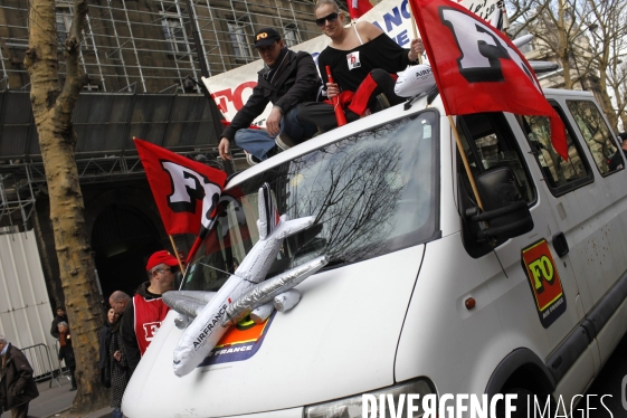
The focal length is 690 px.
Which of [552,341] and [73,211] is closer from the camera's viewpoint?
[552,341]

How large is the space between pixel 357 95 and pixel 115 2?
60.4 ft

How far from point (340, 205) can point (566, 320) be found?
1288 mm

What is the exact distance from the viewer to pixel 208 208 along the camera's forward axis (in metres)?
4.79

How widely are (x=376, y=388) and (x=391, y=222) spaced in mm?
871

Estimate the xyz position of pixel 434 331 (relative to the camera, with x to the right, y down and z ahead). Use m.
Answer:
(0.44, 0.45, 2.52)

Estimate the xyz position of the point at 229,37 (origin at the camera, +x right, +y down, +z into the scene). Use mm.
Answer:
(-2995, -6131, 24712)

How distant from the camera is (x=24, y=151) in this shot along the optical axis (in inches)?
650

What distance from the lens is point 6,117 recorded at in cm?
1592

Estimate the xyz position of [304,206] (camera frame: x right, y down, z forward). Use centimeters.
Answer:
(-4, -1, 345)

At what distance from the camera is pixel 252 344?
9.19 ft

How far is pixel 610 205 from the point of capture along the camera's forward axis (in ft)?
15.6

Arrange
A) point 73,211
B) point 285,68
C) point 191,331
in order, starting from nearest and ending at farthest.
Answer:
point 191,331, point 285,68, point 73,211

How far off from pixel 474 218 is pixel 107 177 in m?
16.5

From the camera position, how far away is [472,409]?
2.53 meters

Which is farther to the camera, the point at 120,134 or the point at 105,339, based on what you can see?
the point at 120,134

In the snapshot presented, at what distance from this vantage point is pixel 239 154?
22597 millimetres

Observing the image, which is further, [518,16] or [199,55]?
[518,16]

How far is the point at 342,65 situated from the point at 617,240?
7.44 feet

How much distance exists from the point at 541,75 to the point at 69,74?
6952 mm

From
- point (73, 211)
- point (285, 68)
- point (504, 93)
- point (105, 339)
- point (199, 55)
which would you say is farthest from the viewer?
point (199, 55)

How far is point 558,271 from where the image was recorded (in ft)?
11.7

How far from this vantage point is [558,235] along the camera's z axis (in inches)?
145
